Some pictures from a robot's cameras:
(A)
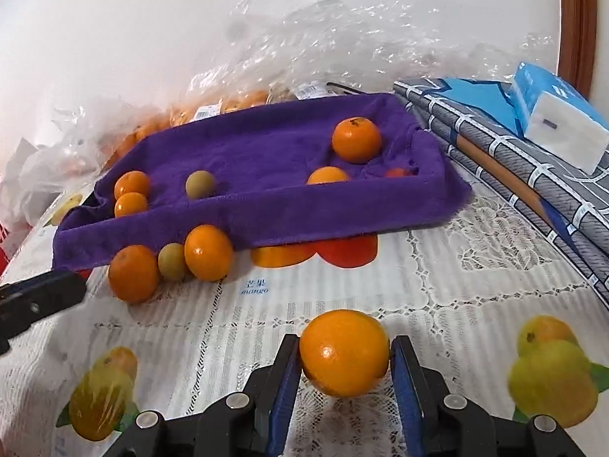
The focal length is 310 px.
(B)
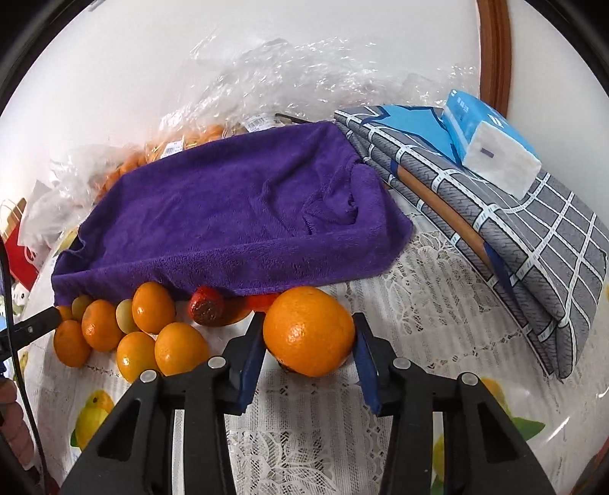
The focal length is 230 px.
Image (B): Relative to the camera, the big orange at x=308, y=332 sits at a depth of 9.1 centimeters.
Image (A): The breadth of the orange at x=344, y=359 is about 3.3 centimeters.
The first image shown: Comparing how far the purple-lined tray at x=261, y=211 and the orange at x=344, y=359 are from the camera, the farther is the purple-lined tray.
